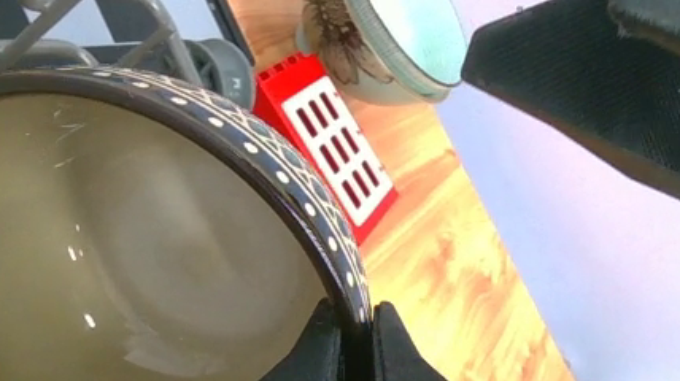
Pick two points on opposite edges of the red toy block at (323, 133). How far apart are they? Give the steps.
Actual size ≈ 9.9 cm
Endpoints: (270, 67), (386, 210)
Size in pixels = √((386 − 270)² + (210 − 67)²) = 184 px
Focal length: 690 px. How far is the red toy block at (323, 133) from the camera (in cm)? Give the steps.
Distance = focal length × actual size / size in pixels = 690 × 9.9 / 184 = 37.1 cm
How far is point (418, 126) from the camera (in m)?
0.535
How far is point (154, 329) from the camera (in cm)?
16.3
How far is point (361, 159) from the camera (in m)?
0.381
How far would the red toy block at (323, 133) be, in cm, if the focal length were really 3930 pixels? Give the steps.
Distance = focal length × actual size / size in pixels = 3930 × 9.9 / 184 = 211.5 cm
